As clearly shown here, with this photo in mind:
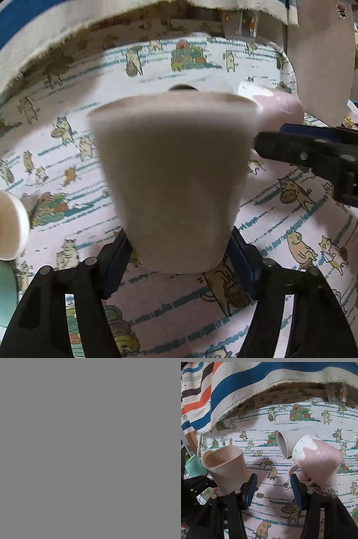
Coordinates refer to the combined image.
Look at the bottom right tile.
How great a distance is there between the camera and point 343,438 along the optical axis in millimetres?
219

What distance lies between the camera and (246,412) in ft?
1.030

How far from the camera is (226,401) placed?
203mm

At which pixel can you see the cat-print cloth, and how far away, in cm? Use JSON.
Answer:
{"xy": [274, 505], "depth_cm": 13.9}

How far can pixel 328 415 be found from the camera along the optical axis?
0.220 m

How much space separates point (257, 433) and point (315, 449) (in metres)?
0.259

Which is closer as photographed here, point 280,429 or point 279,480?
point 279,480

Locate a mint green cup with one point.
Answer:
[194, 467]

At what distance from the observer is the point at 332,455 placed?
0.361 feet

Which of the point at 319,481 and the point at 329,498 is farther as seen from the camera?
the point at 319,481

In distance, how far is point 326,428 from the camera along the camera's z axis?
242 mm

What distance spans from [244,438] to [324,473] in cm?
34.6

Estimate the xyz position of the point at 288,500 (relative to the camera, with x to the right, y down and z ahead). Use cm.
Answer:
(3.6, 9.9, 14.1)

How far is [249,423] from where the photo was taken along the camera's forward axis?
333 millimetres

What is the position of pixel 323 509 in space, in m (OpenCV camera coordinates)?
(0.096, 0.106, 0.099)

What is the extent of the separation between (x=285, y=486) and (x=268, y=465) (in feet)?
0.288

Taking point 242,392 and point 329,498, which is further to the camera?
point 242,392

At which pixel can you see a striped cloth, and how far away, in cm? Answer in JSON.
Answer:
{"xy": [246, 389], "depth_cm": 21.1}

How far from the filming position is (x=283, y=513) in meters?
0.120

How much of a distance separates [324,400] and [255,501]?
0.434 meters

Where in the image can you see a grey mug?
(285, 445)
